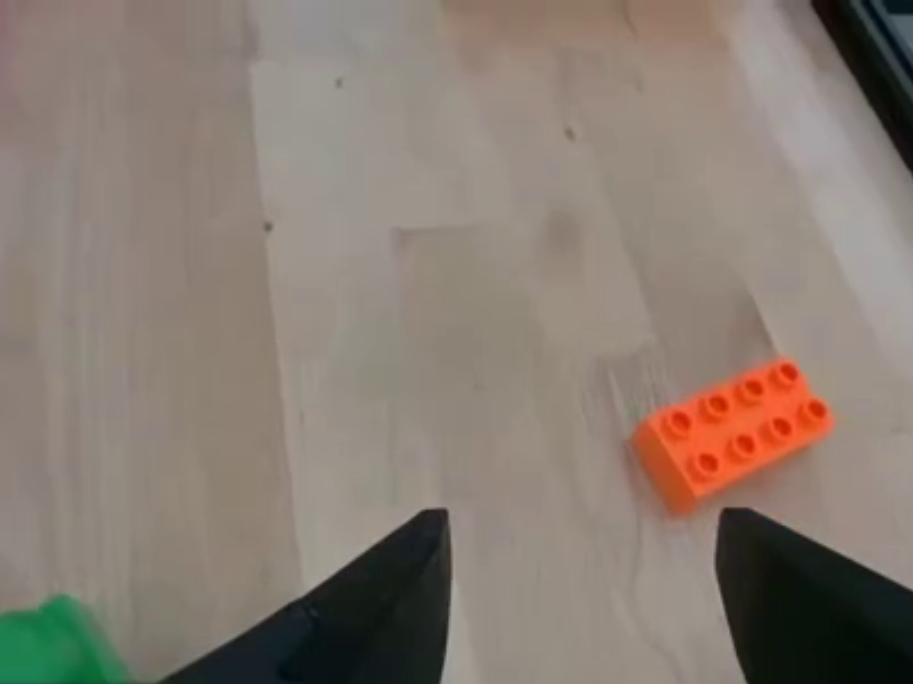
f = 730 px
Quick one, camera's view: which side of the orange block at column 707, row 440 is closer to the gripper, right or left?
Left

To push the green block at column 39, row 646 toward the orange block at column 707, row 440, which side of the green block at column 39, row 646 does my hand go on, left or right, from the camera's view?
Left

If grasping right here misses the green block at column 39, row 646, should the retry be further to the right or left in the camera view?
Left

